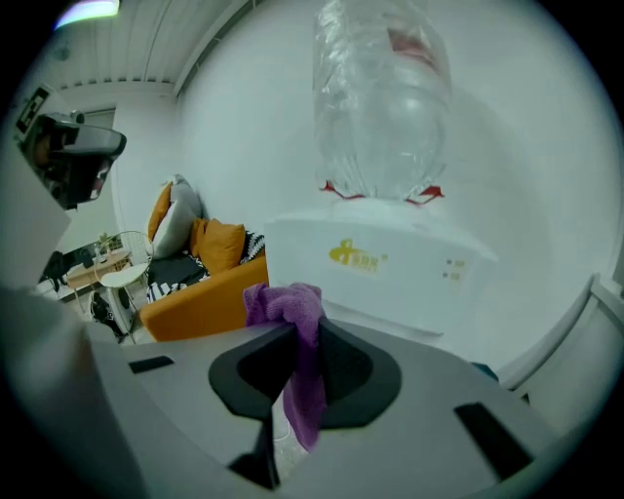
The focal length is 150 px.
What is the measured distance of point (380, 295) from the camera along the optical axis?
0.488 ft

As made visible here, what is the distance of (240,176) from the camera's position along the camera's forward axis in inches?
32.48

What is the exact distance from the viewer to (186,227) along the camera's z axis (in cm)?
108.8

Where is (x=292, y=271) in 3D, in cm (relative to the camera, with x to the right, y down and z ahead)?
(-3.1, 3.4, 21.1)

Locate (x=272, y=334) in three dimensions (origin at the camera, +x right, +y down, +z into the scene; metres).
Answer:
(-0.024, 0.052, 0.079)

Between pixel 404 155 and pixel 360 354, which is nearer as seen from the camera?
pixel 360 354

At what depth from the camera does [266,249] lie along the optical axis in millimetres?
229

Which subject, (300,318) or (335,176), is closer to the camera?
(300,318)

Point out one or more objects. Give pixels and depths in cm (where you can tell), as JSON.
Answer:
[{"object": "water dispenser", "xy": [390, 268]}, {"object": "clear bottle", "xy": [382, 108]}, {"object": "orange sofa", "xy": [190, 297], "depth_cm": 45.7}]

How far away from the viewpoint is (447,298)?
0.112 metres

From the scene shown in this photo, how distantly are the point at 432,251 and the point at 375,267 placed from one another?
57mm

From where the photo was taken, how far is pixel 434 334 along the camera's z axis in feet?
0.425

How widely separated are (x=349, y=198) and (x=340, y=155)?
0.072 m

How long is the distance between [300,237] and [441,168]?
0.758ft

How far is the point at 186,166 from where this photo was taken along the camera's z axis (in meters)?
1.395

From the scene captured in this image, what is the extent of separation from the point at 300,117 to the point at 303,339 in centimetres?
75.5

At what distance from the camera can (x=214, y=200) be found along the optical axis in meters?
1.087

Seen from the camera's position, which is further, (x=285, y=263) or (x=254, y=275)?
(x=254, y=275)
